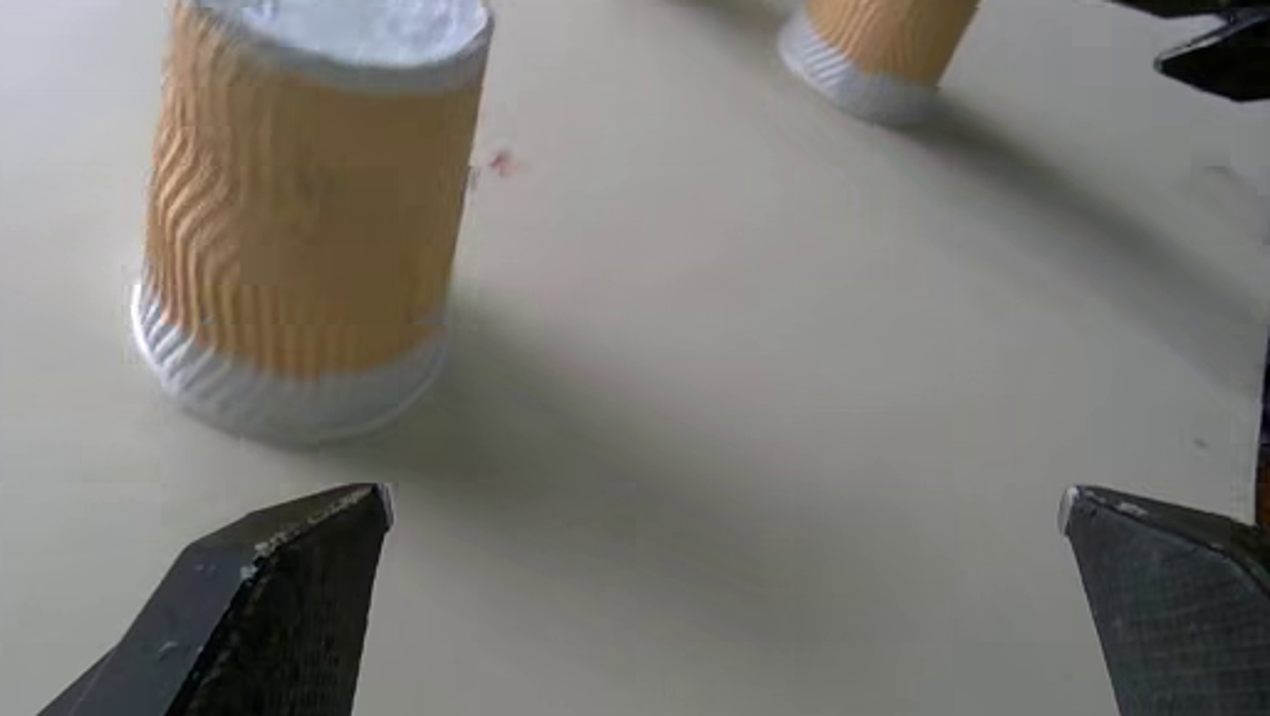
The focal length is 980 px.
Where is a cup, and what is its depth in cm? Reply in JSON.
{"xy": [325, 65], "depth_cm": 16.7}
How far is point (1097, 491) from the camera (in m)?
0.096
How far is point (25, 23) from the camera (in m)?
0.264
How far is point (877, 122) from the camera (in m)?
0.399
